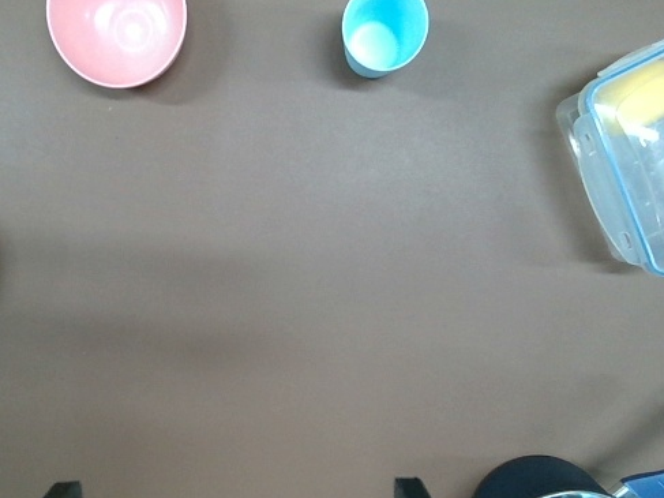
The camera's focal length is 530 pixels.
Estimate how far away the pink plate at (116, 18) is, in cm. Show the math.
Physical size ≈ 13.6 cm
Edges: (48, 25), (186, 25)
Apparent size = 186 - 48 = 138 px
Depth = focal length * physical size / apparent size = 530 * 13.6 / 138 = 52.2 cm
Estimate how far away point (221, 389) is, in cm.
61.9
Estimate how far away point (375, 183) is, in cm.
56.9
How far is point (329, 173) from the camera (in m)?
0.569
